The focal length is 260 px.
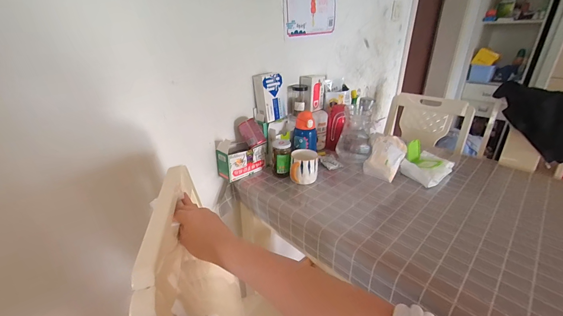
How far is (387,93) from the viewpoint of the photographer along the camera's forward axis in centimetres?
172.9

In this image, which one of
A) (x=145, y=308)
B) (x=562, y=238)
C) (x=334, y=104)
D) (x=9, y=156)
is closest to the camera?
(x=145, y=308)

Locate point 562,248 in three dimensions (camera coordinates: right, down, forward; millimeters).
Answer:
(632, 205, 591)

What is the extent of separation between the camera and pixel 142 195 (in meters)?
0.731

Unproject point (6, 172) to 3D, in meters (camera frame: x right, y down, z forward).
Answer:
(-0.592, 0.030, 0.565)

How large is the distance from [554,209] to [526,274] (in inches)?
12.87

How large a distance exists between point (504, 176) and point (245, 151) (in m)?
0.920

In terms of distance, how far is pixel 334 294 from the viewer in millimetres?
300

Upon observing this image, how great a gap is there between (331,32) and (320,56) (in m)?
0.109

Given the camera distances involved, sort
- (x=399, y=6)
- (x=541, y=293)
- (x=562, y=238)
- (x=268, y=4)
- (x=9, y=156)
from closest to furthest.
(x=541, y=293), (x=9, y=156), (x=562, y=238), (x=268, y=4), (x=399, y=6)

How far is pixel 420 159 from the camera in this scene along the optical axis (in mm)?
965

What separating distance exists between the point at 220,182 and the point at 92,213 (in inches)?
14.03

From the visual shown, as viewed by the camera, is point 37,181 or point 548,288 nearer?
point 548,288

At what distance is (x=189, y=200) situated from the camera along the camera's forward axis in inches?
19.71

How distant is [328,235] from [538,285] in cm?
40.6

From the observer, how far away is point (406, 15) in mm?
1560

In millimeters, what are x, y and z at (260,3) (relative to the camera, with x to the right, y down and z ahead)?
(-65, -476, 809)

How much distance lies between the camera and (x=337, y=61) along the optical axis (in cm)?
118.6

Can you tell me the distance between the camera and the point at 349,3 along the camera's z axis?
1152mm

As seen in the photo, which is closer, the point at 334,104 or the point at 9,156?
the point at 9,156

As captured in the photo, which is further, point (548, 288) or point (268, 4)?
point (268, 4)

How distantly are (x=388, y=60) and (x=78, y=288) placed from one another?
175.3 cm

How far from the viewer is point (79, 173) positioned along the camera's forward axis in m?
0.650
